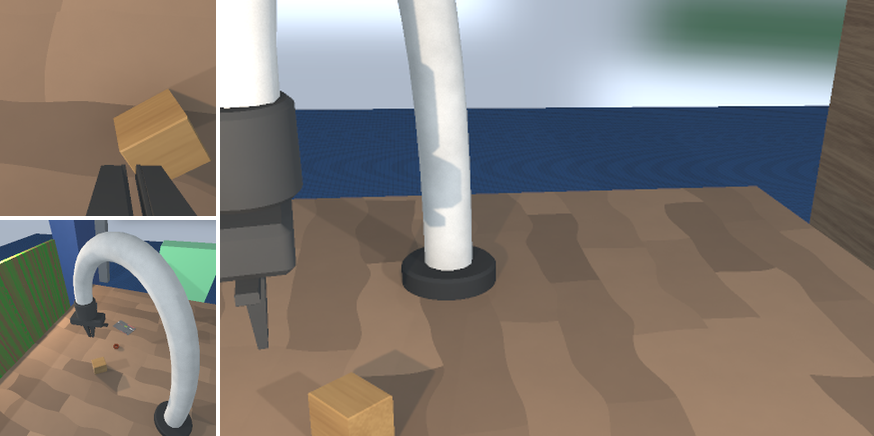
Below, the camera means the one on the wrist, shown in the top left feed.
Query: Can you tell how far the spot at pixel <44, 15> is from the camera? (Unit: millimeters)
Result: 152 mm.
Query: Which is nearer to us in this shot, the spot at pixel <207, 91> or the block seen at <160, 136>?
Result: The block seen at <160, 136>.
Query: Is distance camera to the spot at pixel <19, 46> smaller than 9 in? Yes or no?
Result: Yes.
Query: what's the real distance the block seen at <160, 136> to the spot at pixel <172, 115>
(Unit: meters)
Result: 0.014 m.
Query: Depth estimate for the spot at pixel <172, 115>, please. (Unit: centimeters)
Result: 15.6 cm.
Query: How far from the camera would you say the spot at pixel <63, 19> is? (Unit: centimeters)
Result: 15.4 cm.
